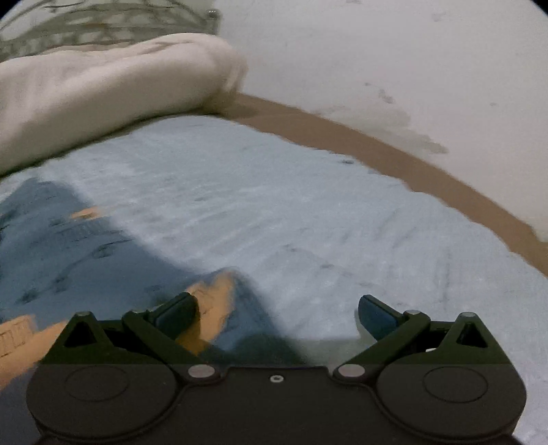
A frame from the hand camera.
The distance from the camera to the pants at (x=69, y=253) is 132 millimeters.
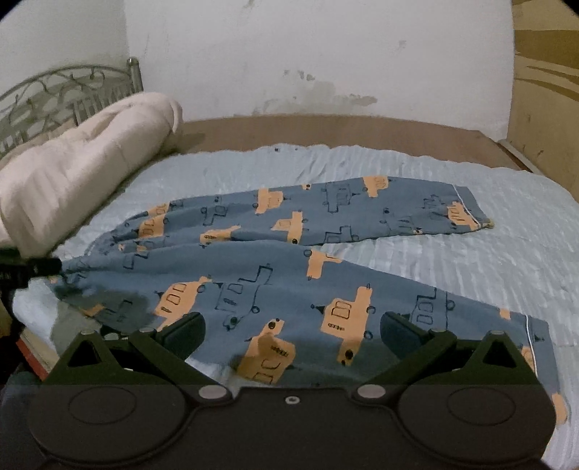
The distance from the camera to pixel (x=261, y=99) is 1374 millimeters.
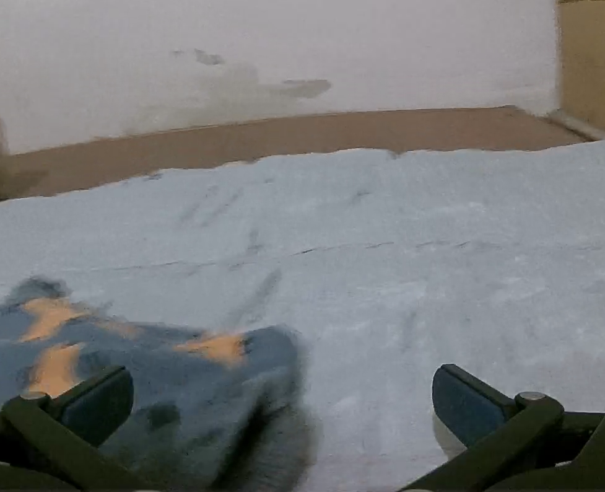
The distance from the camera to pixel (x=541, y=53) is 1238 millimeters.
